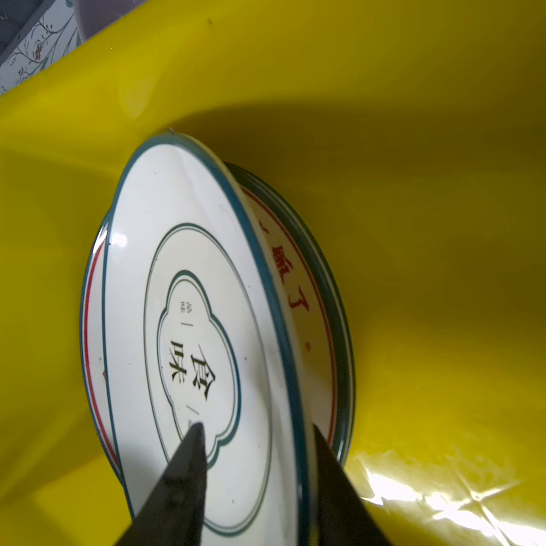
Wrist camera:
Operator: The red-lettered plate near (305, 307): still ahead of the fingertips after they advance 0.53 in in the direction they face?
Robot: yes
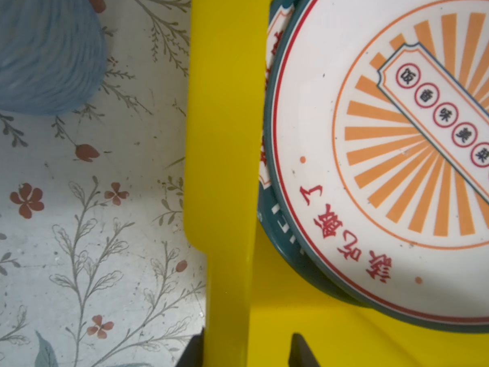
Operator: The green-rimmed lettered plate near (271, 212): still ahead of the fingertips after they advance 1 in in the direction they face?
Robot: yes
